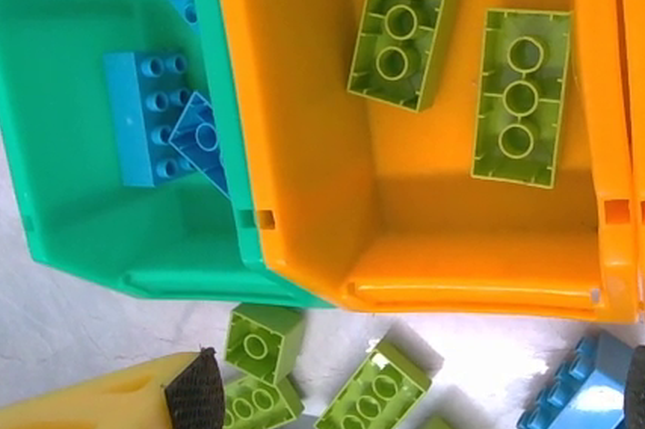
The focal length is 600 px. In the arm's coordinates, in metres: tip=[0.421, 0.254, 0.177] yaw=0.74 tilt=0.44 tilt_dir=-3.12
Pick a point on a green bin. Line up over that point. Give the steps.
Green bin: pixel (5, 80)
Spot straight below the gripper: (544, 189)
Gap right in the image ≈ -0.210 m
Gap up in the image ≈ 0.043 m
Image right, in the arm's axes = (cos(yaw), sin(yaw)) = (cos(0.74), sin(0.74)) = (0.738, 0.674)
Image up, in the arm's axes = (-sin(yaw), cos(yaw)) = (-0.674, 0.738)
Move = gap right × image right + gap up × image up = -0.210 × (0.738, 0.674) + 0.043 × (-0.674, 0.738) = (-0.184, -0.110) m
Target = tip + move = (0.421, 0.254) + (-0.184, -0.110) = (0.237, 0.144) m
Length of the move = √((-0.184)² + (-0.110)²) = 0.214 m
Lined up before moving (within 0.02 m)? 0.214 ≥ 0.02, so no
